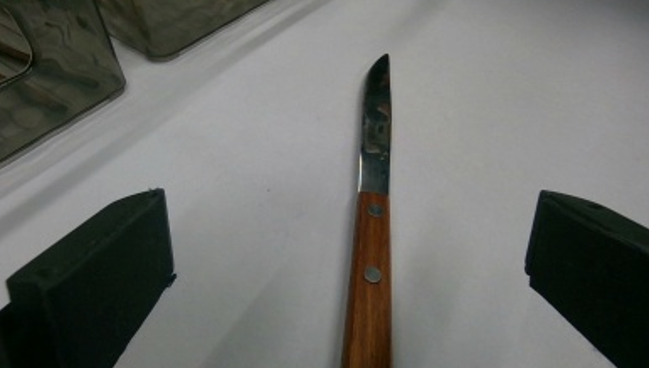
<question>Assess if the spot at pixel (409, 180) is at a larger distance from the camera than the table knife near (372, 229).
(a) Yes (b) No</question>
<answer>(a)</answer>
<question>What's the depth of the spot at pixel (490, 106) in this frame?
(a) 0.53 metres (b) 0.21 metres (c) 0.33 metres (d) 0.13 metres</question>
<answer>(b)</answer>
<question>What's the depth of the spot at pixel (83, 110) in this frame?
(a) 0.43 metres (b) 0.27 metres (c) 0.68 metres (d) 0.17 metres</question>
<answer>(d)</answer>
